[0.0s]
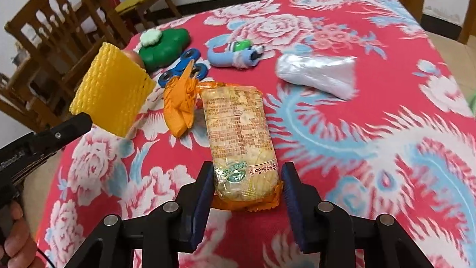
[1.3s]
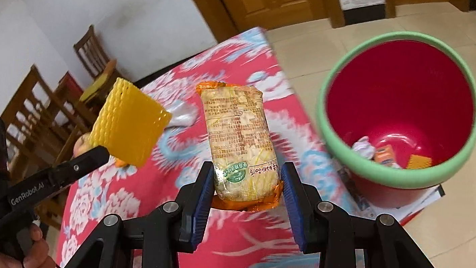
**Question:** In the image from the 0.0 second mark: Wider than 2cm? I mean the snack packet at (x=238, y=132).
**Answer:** yes

